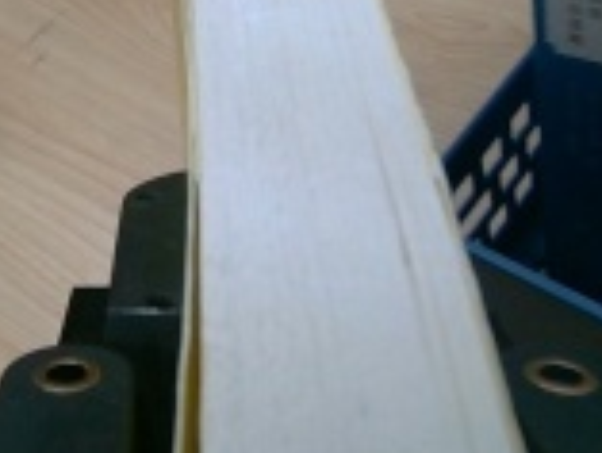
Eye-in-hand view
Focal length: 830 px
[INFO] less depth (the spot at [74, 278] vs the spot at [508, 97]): spot at [508, 97]
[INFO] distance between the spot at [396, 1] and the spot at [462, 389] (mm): 382
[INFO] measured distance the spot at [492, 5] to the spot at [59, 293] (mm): 248
